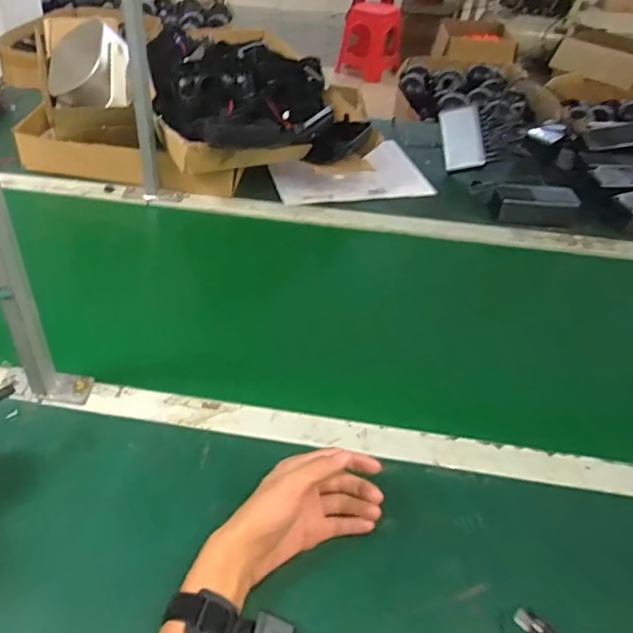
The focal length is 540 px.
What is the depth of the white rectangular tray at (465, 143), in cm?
108.5
